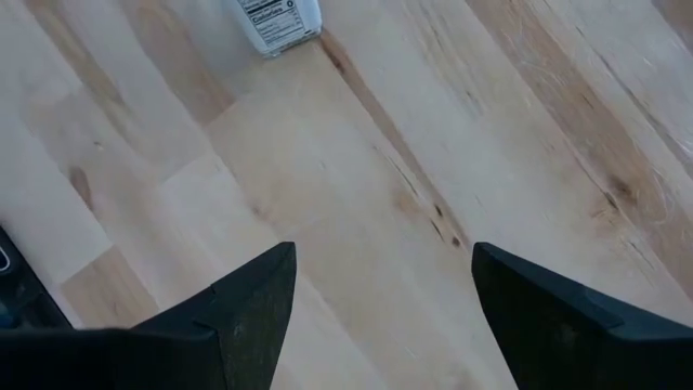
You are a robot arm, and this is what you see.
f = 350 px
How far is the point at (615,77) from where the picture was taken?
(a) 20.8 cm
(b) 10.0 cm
a

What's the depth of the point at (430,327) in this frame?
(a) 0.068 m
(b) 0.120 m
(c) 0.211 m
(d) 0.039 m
c

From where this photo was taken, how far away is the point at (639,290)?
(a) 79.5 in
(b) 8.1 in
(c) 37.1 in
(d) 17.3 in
b

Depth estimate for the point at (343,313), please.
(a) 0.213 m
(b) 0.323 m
a

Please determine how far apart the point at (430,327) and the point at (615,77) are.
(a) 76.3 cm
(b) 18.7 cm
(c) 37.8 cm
b

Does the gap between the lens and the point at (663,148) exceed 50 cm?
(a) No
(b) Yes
a

